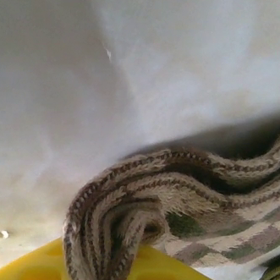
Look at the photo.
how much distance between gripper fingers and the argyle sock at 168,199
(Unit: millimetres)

26 mm.

